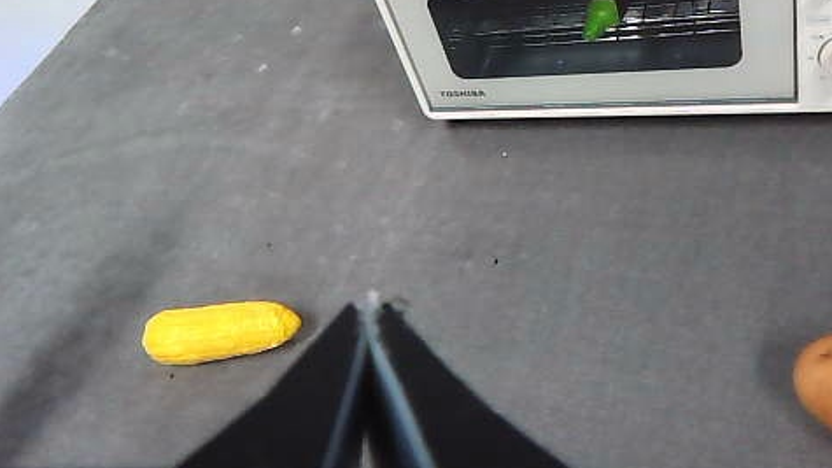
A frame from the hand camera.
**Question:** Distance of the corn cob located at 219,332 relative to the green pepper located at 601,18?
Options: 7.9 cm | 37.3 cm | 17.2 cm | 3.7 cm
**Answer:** 37.3 cm

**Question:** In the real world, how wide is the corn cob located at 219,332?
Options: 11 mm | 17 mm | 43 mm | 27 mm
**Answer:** 43 mm

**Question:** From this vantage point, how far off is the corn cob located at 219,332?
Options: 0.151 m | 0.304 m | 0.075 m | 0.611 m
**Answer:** 0.611 m

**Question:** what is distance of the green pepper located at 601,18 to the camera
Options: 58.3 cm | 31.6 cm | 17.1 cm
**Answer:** 58.3 cm

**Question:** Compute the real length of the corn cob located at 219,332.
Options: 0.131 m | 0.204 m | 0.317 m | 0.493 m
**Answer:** 0.131 m

